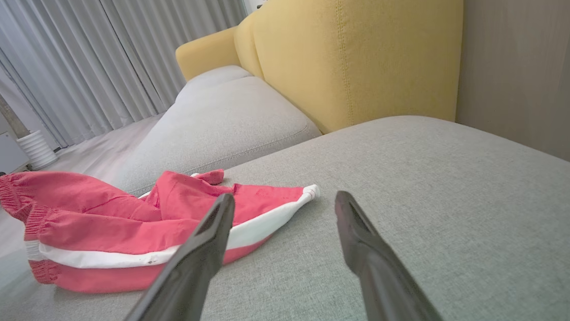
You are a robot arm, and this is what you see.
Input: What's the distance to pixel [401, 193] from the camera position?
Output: I'd estimate 24.2 cm.
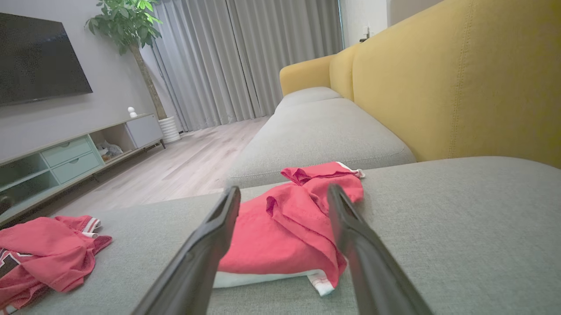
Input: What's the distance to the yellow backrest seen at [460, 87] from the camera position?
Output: I'd estimate 44.5 cm.
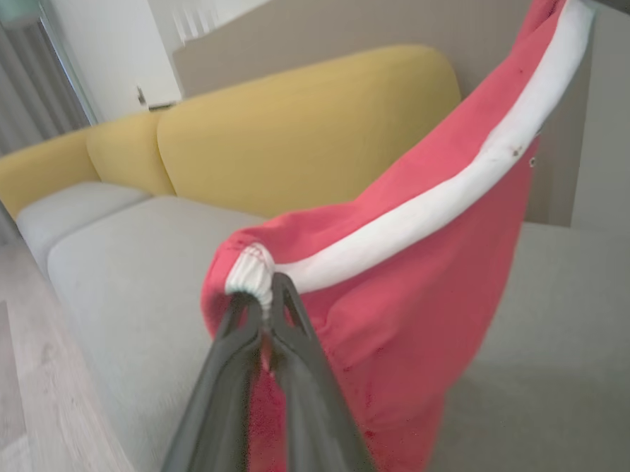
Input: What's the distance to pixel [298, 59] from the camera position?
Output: I'd estimate 110.4 cm.
